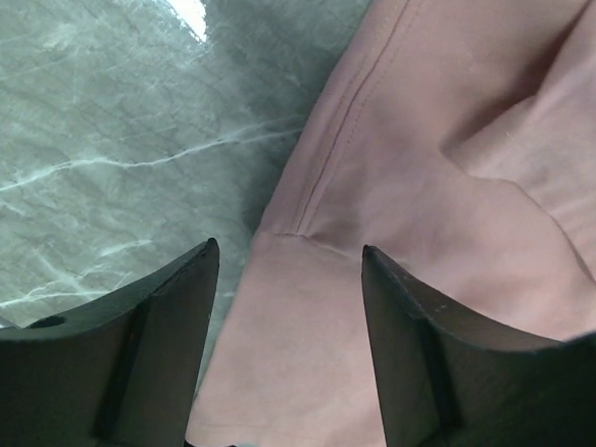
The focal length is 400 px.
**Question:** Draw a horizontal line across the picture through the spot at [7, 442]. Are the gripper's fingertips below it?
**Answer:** No.

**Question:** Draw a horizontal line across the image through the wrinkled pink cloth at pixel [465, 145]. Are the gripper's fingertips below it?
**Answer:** Yes.

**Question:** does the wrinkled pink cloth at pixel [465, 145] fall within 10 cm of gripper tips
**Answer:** Yes.

